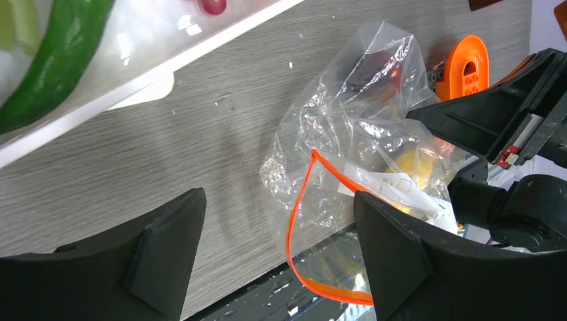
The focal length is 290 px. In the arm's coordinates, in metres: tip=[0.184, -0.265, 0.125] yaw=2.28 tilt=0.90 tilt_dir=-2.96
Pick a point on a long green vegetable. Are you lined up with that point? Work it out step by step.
Long green vegetable: at (79, 16)
Where the gripper would land if lowered vertically: (207, 168)
Error right in the picture ≈ -0.081 m
Error up in the picture ≈ 0.095 m
Picture right, in the arm's axes = (cos(yaw), sin(yaw)) = (cos(2.28), sin(2.28)) = (-0.651, 0.759)
Picture up, in the arm's axes = (-sin(yaw), cos(yaw)) = (-0.759, -0.651)
Move = error right · picture right + error up · picture up = -0.081 · (-0.651, 0.759) + 0.095 · (-0.759, -0.651) = (-0.019, -0.123) m
New position = tip + move = (0.184, -0.265) + (-0.019, -0.123) = (0.165, -0.388) m
Distance to move = √((-0.019)² + (-0.123)²) = 0.124 m
Lined up (within 0.02 m)? 0.124 ≥ 0.02, so no
